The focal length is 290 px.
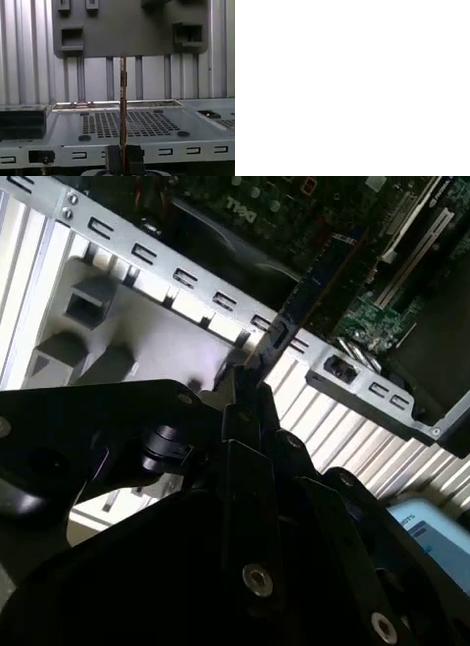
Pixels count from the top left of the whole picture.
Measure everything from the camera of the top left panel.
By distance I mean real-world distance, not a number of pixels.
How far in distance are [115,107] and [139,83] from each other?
0.198ft

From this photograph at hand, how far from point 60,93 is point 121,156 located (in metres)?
0.24

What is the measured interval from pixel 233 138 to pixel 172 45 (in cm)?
17.9

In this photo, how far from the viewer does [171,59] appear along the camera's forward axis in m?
0.39

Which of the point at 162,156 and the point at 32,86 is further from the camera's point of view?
the point at 32,86

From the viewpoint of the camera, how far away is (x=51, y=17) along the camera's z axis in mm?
367

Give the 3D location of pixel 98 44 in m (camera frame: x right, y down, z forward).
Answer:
(-0.025, -0.057, 0.375)

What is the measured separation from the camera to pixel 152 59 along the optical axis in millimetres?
391

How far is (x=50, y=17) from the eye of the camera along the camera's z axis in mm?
367

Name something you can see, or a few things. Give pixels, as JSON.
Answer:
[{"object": "ram", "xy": [124, 101]}]

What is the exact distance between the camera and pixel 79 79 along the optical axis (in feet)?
1.25

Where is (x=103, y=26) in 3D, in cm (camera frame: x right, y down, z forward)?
(-1.9, -8.1, 37.2)

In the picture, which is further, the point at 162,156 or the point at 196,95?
the point at 196,95

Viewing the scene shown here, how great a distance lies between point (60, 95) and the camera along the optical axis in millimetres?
382

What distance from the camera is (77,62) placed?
0.38 metres

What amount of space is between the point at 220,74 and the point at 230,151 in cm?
19.2

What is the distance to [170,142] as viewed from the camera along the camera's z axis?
0.23 meters

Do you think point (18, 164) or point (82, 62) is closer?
point (18, 164)
